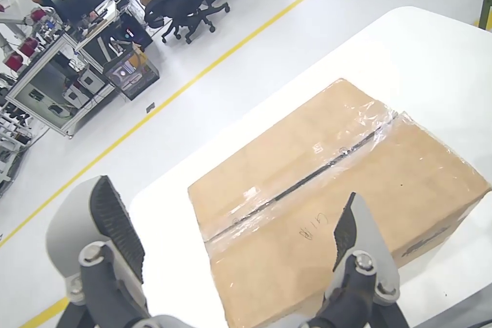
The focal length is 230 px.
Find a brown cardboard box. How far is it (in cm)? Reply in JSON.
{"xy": [269, 210], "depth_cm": 27.6}
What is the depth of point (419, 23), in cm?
50.1
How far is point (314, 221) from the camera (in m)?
0.246
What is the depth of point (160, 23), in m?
2.671
